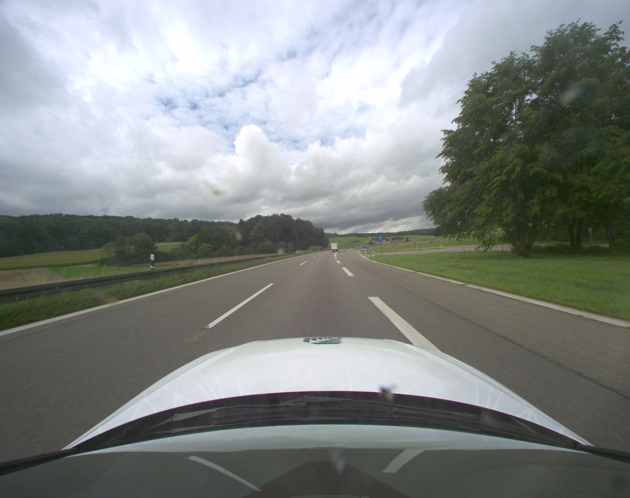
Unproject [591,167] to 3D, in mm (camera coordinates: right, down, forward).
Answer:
(17981, -5219, 15590)

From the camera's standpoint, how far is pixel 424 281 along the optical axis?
404 inches

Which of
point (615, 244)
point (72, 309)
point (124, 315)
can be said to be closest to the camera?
point (124, 315)

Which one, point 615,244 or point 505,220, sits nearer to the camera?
point 505,220

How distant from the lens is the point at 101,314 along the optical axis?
18.3 feet

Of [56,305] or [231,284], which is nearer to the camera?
[56,305]

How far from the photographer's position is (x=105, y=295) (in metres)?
7.08

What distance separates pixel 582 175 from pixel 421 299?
58.4ft

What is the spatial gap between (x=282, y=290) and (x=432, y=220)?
21.1m

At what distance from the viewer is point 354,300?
270 inches

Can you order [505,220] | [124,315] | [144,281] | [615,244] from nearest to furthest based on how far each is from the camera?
[124,315] < [144,281] < [505,220] < [615,244]

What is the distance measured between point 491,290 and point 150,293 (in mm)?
11644

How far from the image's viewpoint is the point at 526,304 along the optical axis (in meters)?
5.90

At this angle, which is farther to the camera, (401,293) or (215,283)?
(215,283)

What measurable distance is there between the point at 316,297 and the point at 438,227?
19.2 meters

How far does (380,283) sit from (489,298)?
394 cm

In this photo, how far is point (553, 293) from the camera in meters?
6.35

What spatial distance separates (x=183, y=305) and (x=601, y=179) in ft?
83.1

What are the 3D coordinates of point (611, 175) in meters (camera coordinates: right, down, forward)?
(17.64, -4.27, 14.21)

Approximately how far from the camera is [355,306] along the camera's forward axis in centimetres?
618

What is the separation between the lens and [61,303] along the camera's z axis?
595 cm

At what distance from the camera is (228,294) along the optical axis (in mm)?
8082

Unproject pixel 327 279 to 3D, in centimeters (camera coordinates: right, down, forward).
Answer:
(40, 156, 1181)
